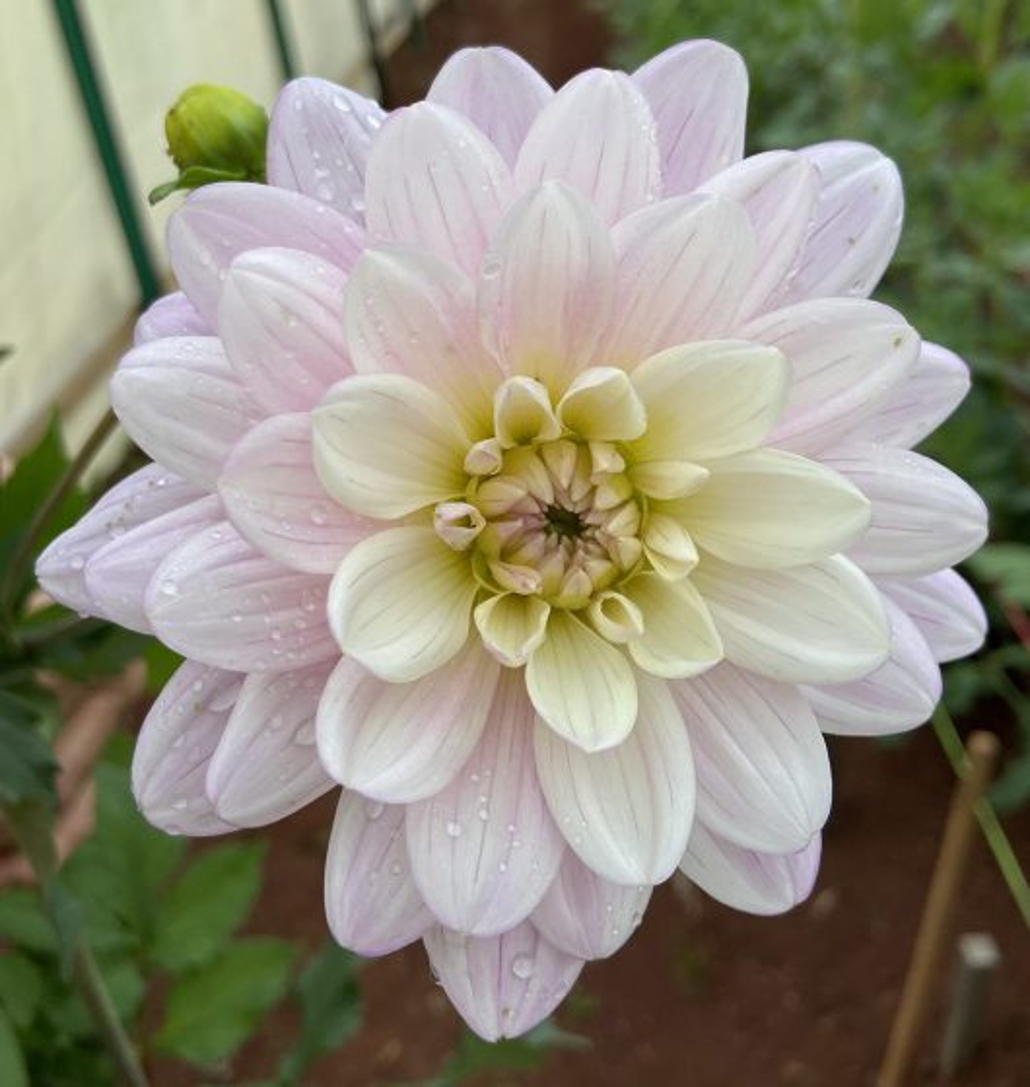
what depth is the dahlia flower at Roughly 34.4 centimeters.
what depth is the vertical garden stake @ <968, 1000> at Roughly 64.9 centimeters.
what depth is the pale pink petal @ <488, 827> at Roughly 33.1 centimeters.
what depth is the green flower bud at Roughly 38.2 centimeters.
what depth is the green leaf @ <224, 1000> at Roughly 53.6 centimeters.
